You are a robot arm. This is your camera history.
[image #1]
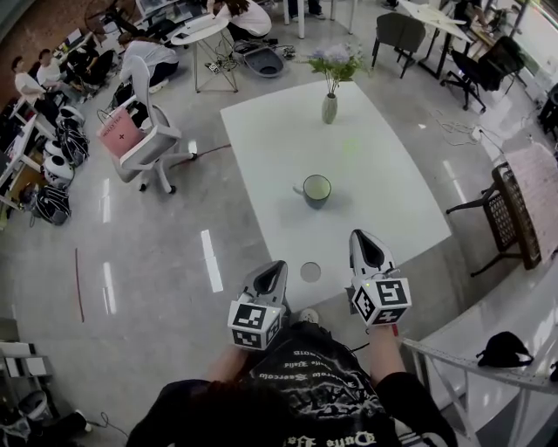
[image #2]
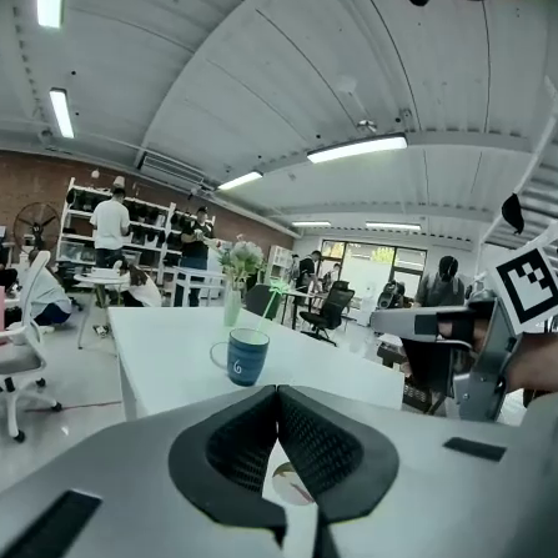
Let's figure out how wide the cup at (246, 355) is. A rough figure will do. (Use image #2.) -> 5 inches
